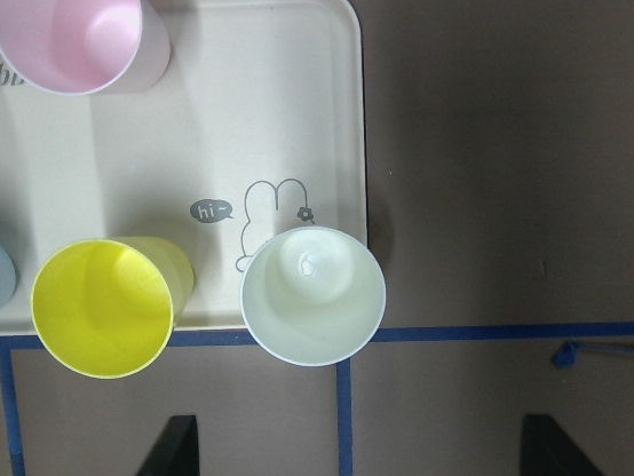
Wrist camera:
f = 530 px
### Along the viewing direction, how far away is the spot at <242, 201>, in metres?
Maybe 0.355 metres.

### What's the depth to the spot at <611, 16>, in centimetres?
It's 33.1 centimetres away.

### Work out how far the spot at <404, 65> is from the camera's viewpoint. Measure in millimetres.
The camera is 339 millimetres from the spot at <404, 65>.

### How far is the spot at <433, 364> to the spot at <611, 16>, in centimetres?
That's roughly 25.4 centimetres.

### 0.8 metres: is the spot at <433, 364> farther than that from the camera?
No.

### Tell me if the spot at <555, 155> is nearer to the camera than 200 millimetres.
No.

